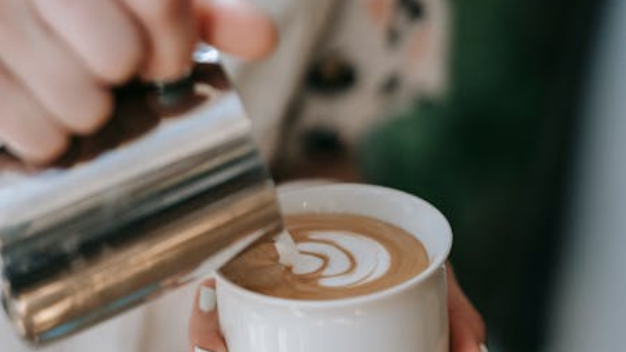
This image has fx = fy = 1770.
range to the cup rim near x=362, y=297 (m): 0.647
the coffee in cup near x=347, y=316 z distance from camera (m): 0.645
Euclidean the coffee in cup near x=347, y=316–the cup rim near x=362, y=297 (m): 0.009
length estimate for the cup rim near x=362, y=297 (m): 0.084
